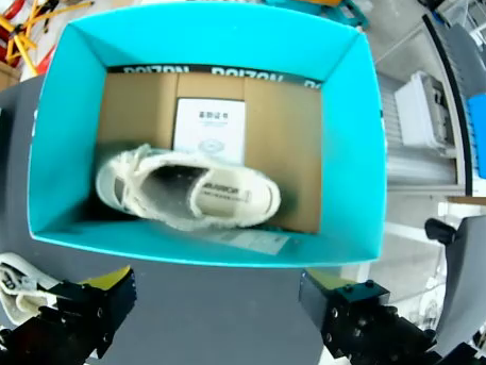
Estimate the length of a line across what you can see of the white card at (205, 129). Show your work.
Real span ≈ 11.1 cm
Edges: (175, 127), (245, 133)
Apparent span = √((245 − 175)² + (133 − 127)²) = 70 px
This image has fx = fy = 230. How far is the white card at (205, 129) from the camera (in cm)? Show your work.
Distance from the camera = focal length × real span / apparent span = 230 × 11.1 / 70 = 36.5 cm
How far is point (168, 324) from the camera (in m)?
0.350
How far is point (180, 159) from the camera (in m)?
0.256
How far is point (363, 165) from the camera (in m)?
0.238
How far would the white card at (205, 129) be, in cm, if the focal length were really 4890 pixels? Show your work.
Distance from the camera = focal length × real span / apparent span = 4890 × 11.1 / 70 = 775.4 cm
